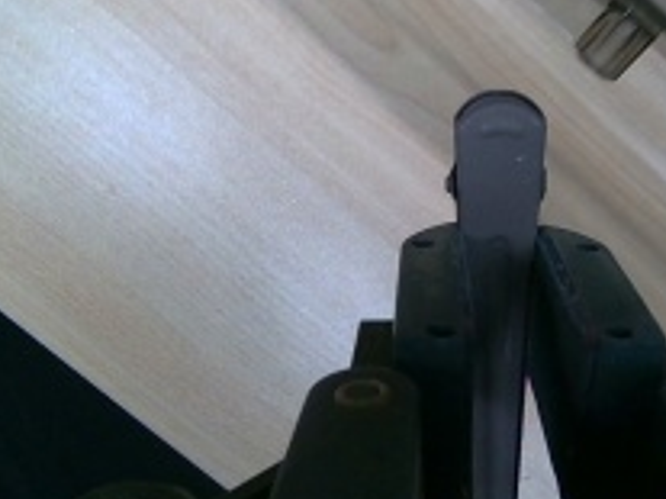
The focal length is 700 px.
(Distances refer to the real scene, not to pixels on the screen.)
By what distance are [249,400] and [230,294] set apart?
3.3 cm

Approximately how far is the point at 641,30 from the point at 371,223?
0.336ft

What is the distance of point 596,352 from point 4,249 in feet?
0.649

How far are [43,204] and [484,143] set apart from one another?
16.8 centimetres

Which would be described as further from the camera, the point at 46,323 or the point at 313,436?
the point at 46,323

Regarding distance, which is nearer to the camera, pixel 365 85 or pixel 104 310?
pixel 365 85

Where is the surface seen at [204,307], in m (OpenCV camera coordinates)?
(-0.037, 0.017, 0.215)

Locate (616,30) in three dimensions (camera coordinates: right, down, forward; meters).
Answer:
(0.048, -0.037, 0.112)

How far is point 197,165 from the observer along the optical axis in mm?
209

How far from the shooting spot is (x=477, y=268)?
0.093 m

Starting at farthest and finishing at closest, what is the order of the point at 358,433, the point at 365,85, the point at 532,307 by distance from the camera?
1. the point at 365,85
2. the point at 532,307
3. the point at 358,433

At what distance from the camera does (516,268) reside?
9.3 centimetres

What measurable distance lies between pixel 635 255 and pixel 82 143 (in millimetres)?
161

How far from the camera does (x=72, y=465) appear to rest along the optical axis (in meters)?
0.273

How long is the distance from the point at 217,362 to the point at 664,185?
0.139 meters

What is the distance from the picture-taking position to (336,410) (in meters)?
0.069

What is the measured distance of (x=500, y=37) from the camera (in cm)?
18.5

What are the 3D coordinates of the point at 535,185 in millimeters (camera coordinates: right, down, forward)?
(26, -8, 88)

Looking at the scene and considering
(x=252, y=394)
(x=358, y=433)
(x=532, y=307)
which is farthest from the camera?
(x=252, y=394)

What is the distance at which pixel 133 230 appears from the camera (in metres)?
0.216

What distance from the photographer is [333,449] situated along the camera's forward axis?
0.063 m

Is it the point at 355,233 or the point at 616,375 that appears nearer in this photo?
the point at 616,375

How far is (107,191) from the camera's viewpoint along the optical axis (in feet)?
0.707
